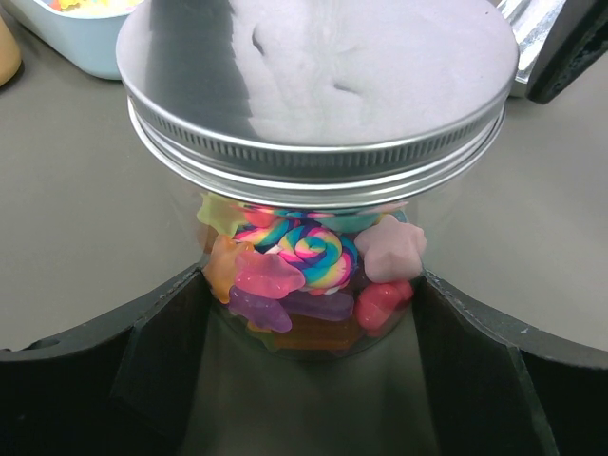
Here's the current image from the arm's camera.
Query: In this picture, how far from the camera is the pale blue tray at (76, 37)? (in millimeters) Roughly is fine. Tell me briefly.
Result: Approximately 201mm.
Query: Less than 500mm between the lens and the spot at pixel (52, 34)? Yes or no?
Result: yes
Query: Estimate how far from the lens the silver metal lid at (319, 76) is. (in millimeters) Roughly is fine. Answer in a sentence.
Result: That's 76mm.
